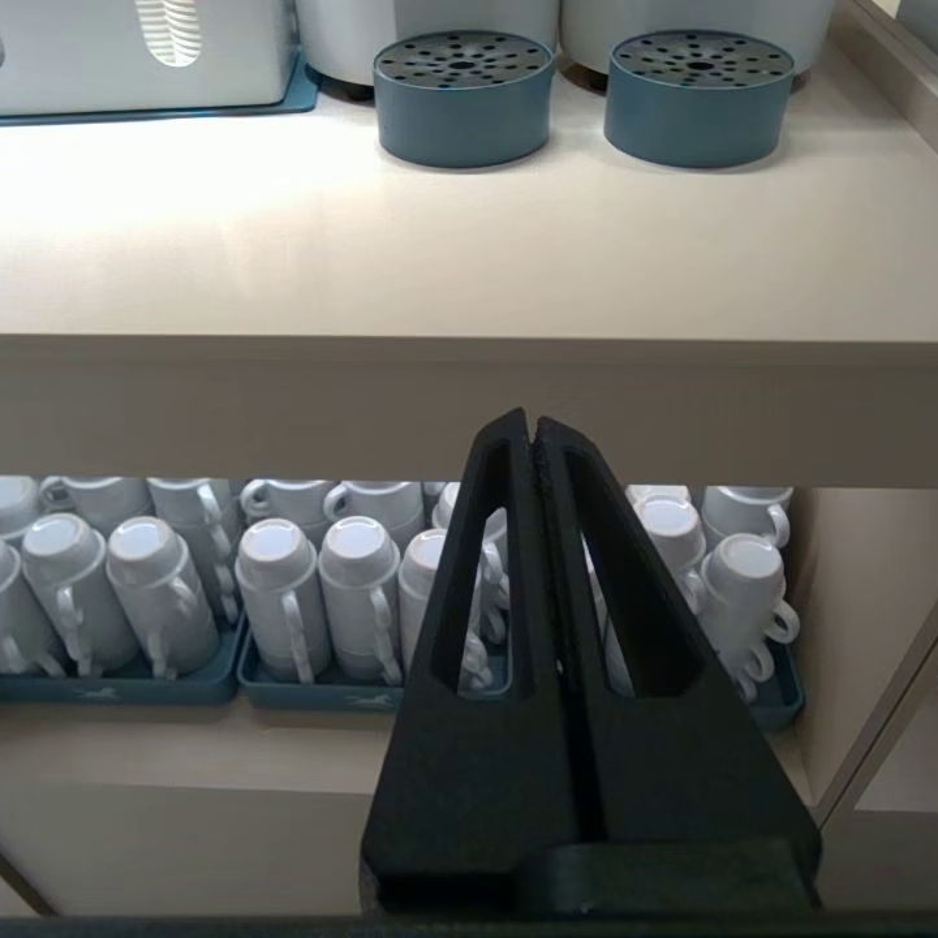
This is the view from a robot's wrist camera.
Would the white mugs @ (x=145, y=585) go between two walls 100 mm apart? yep
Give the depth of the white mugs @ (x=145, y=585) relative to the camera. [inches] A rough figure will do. around 30 in
